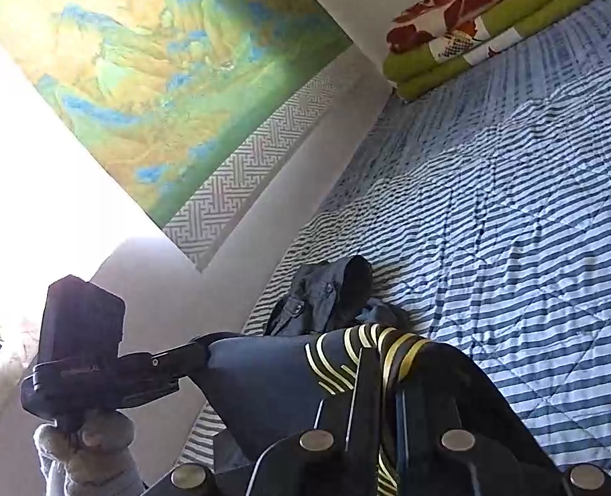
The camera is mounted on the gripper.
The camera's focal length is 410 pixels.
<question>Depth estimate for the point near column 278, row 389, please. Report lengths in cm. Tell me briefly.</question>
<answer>Somewhere near 17.5 centimetres.</answer>
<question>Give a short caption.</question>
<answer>Gripper handling dark fabric over a bed</answer>
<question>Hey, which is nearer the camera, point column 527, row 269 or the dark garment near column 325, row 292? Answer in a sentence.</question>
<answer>Point column 527, row 269 is the nearer one.</answer>
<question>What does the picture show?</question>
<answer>A gripper holds dark fabric with yellow stripes above a bed with a blue and white striped cover, with another dark item lying on the bed and a landscape picture on the wall.</answer>
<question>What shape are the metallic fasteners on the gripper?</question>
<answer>Round</answer>
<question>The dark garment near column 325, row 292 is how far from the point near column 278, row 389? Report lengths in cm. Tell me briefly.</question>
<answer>55.4 centimetres</answer>
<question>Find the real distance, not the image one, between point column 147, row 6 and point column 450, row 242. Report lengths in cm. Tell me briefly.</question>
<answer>About 124.2 centimetres, straight-line.</answer>
